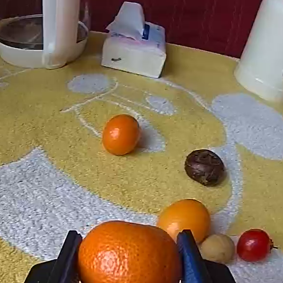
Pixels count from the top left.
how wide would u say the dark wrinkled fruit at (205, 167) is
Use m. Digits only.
0.042
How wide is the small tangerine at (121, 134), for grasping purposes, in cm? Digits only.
3.8
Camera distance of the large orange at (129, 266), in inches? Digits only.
3.7
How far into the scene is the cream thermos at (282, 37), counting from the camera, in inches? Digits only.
16.1
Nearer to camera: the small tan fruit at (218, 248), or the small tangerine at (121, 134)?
small tan fruit
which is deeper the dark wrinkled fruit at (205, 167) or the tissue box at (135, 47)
tissue box
